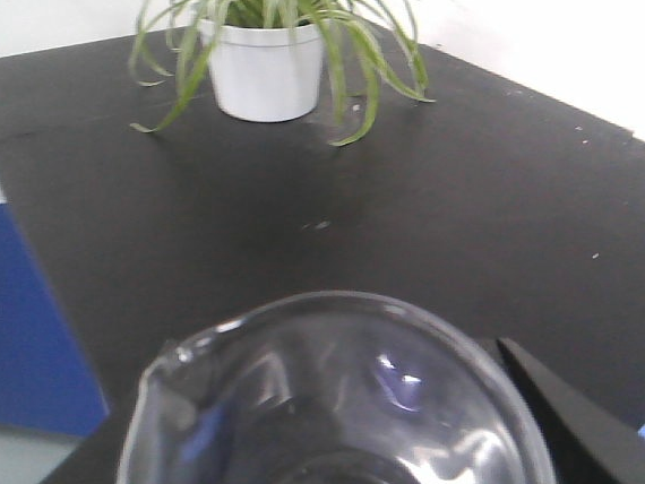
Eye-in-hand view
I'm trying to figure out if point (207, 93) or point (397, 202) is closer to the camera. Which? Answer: Point (397, 202).
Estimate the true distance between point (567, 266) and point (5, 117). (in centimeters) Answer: 73.4 cm.
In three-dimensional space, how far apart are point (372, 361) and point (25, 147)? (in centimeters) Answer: 72.4 cm.
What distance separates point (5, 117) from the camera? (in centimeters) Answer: 77.4 cm.
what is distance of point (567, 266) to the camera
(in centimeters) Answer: 55.4 cm.
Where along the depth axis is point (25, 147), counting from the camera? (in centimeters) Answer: 71.5 cm.
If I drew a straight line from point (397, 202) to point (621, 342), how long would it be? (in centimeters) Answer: 26.6 cm.
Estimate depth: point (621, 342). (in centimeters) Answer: 47.4 cm.
